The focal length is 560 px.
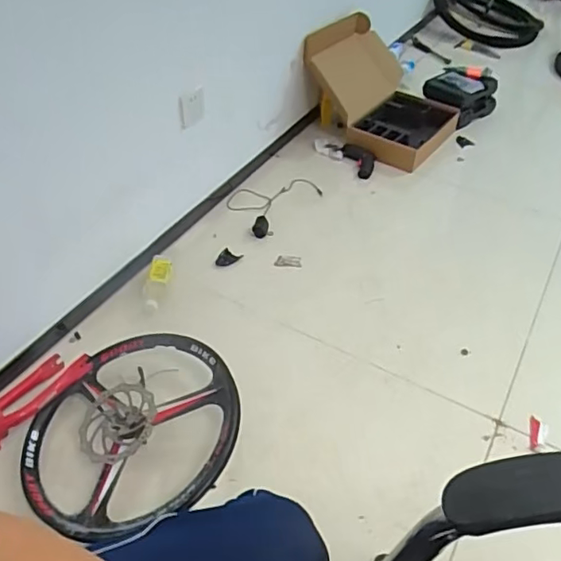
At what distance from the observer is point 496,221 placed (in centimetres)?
164.4

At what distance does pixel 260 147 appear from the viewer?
6.803 ft

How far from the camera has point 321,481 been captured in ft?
3.663

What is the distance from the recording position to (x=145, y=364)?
3.988ft

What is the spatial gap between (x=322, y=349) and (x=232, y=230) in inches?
17.72

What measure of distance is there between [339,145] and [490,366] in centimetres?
98.8

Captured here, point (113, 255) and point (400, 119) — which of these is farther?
point (400, 119)

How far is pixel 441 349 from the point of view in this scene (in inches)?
51.23

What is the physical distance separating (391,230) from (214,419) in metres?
0.757

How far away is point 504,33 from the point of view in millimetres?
2533

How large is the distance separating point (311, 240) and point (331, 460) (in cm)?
64.9

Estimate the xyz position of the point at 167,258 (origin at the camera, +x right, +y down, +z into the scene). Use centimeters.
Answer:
(-29.1, -5.6, 144.6)

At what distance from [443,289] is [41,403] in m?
0.972

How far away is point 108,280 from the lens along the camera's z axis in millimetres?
1354

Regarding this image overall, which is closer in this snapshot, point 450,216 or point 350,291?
point 350,291

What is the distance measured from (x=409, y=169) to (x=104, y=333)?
115.6 centimetres

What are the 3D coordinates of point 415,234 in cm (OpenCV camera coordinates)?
(38.2, -13.2, 159.8)

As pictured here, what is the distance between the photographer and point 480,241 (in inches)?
62.09

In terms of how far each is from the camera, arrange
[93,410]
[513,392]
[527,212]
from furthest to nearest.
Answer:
1. [527,212]
2. [513,392]
3. [93,410]

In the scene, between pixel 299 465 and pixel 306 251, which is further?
pixel 306 251

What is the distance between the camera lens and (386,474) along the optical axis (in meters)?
1.103

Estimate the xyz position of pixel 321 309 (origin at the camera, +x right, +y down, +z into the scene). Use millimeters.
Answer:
(101, 72, 1392)

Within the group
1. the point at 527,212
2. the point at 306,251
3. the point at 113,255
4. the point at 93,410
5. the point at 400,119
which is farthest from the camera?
the point at 400,119
